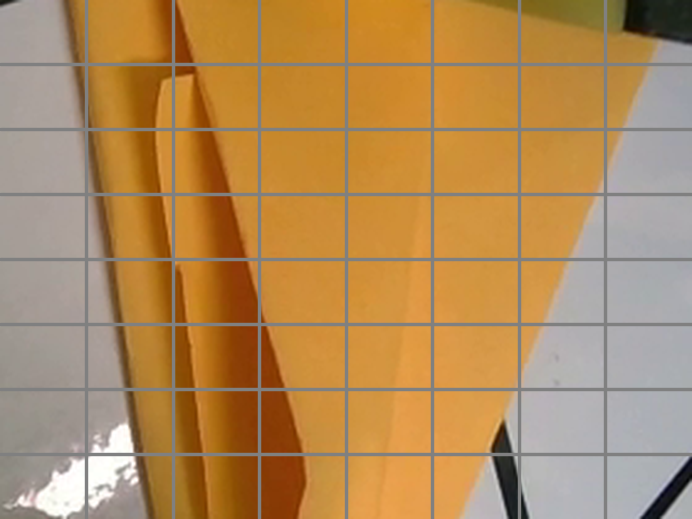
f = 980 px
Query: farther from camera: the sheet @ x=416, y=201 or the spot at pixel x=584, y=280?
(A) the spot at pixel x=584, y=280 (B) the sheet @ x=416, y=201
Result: (A) the spot at pixel x=584, y=280
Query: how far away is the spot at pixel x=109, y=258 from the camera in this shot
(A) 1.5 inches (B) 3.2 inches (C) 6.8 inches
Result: (B) 3.2 inches
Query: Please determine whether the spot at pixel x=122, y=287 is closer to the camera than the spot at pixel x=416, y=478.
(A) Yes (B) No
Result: (A) Yes
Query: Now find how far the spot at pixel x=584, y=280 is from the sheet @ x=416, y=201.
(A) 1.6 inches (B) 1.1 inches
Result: (A) 1.6 inches
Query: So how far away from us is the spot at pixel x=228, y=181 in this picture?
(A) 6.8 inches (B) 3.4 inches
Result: (B) 3.4 inches
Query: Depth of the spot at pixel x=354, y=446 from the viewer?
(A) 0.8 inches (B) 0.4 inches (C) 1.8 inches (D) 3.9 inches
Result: (D) 3.9 inches
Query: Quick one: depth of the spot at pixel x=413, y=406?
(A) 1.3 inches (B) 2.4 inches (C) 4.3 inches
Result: (C) 4.3 inches
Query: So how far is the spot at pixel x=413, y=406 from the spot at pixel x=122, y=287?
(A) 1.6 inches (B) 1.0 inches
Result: (A) 1.6 inches
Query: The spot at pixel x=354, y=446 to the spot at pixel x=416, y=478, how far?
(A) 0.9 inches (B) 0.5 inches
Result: (B) 0.5 inches
